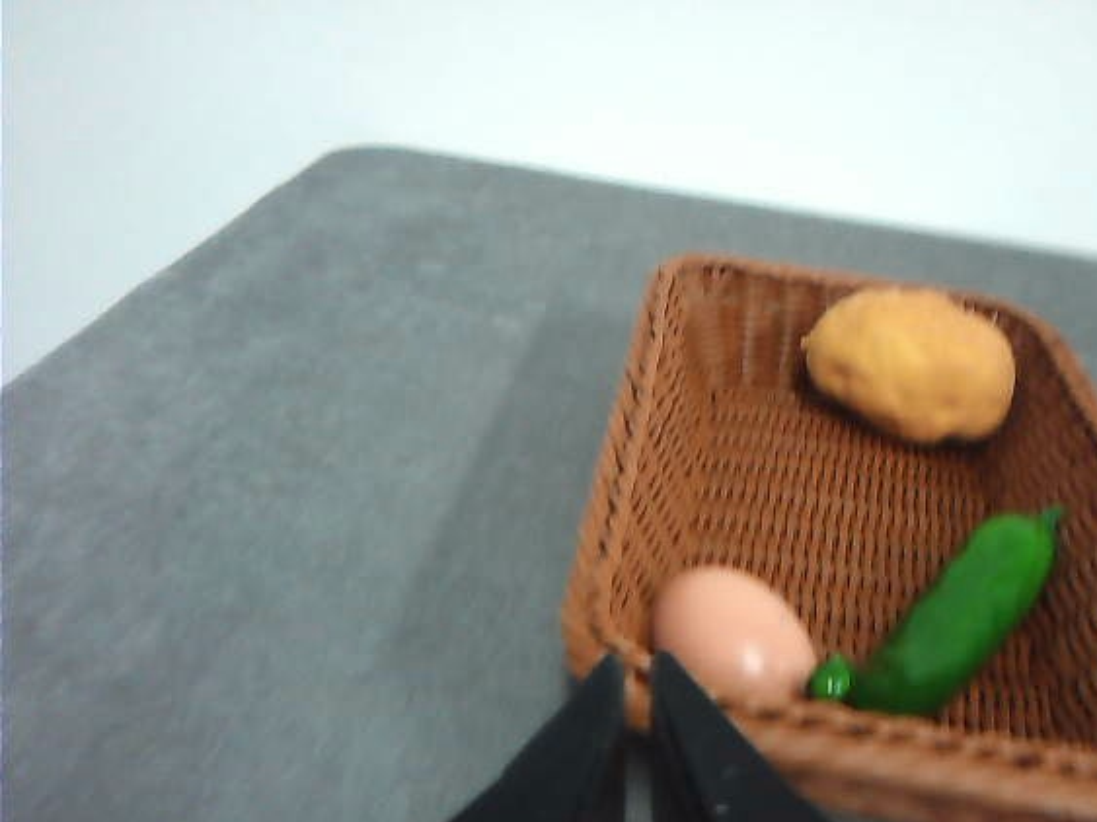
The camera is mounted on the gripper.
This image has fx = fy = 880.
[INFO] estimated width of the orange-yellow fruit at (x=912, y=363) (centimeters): 9.4
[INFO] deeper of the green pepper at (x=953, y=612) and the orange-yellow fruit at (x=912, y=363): orange-yellow fruit
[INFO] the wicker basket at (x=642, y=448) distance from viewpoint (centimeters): 30.6
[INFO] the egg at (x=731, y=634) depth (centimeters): 25.5
